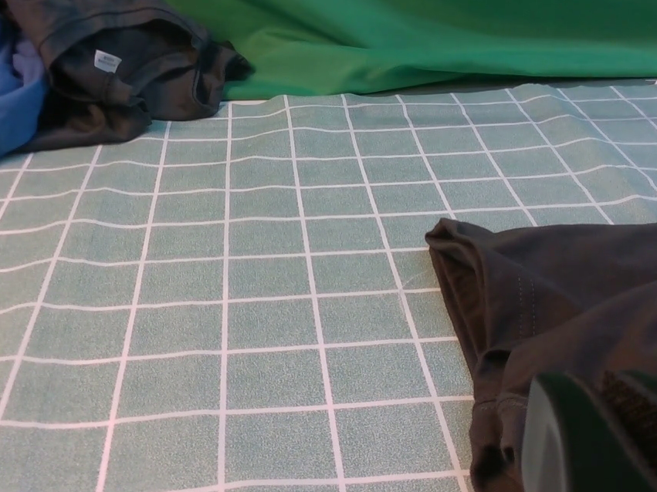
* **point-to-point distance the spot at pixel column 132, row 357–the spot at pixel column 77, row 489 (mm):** 75
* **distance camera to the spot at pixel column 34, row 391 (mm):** 321
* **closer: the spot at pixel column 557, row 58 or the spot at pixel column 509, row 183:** spot at pixel column 509, row 183
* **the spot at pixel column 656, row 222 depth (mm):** 440
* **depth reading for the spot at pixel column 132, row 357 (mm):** 339
